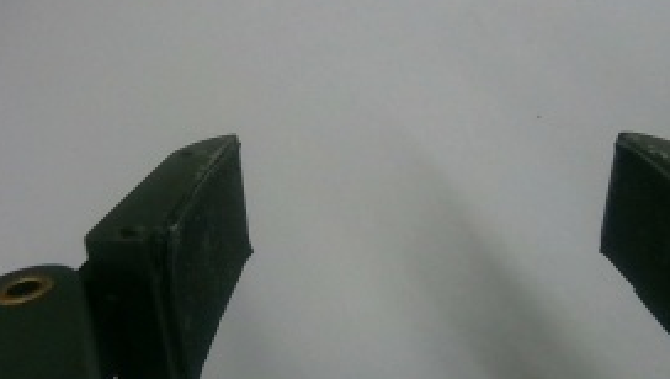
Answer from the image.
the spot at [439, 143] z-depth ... 7 inches
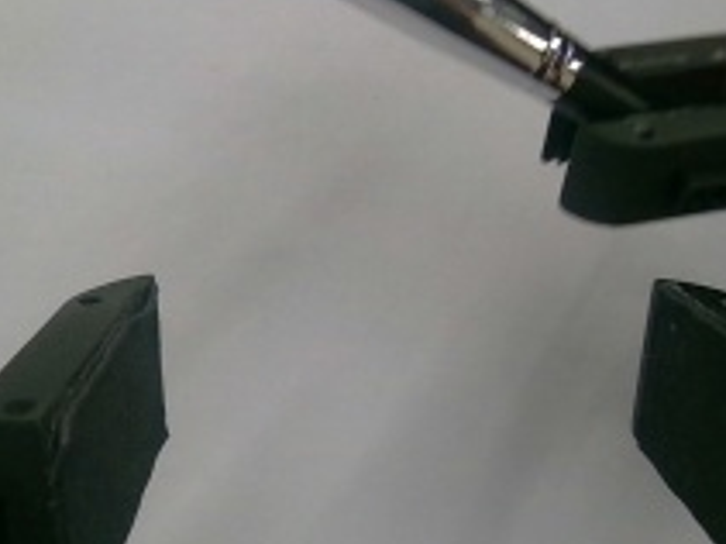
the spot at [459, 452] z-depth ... 9 inches
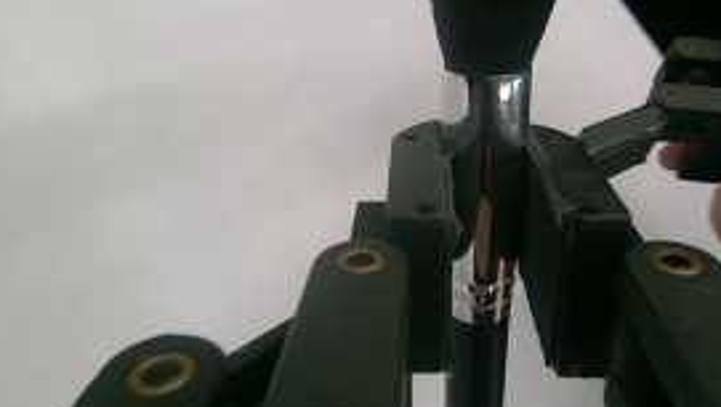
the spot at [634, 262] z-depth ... 3 inches
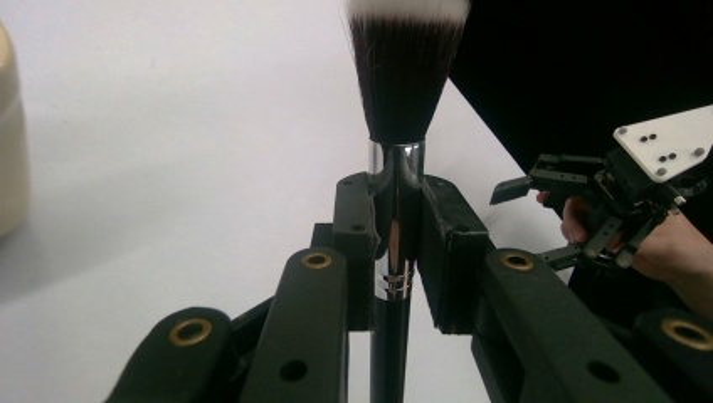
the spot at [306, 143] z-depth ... 12 inches
